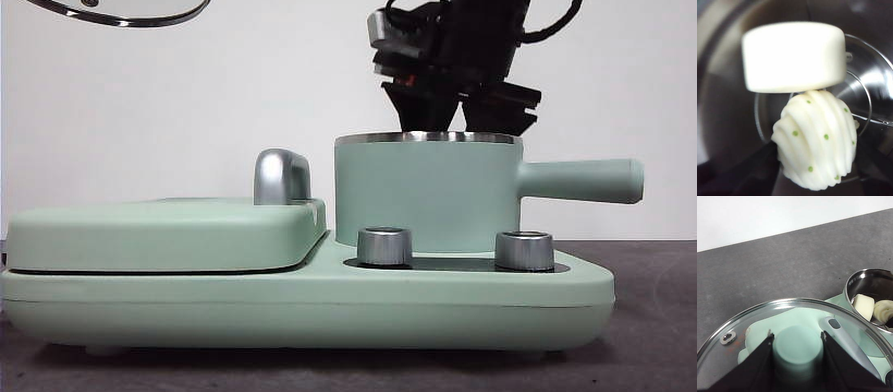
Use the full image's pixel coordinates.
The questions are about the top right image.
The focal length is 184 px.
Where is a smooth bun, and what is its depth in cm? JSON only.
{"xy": [793, 55], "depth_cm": 9.3}
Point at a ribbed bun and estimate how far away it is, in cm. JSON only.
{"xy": [817, 143], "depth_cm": 9.3}
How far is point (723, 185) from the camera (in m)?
0.069
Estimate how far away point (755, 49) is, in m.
0.096
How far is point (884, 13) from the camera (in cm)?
10.5
